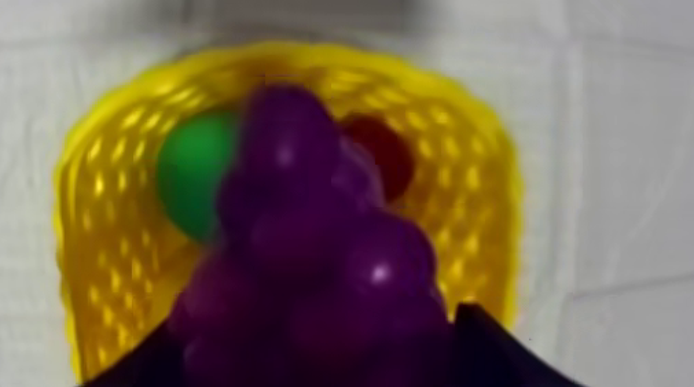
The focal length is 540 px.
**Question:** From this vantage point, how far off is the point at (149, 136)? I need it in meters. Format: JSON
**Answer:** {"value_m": 0.215}

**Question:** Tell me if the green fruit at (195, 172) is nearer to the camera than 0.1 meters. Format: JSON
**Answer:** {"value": false}

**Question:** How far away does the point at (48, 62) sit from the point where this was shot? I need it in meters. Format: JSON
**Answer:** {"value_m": 0.262}

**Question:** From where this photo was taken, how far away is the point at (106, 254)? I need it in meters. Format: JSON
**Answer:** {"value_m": 0.207}

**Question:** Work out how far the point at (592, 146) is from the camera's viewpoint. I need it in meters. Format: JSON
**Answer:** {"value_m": 0.323}

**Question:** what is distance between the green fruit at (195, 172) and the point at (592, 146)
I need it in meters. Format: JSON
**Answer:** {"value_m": 0.248}

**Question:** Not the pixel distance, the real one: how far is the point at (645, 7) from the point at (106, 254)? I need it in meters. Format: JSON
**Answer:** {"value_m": 0.368}

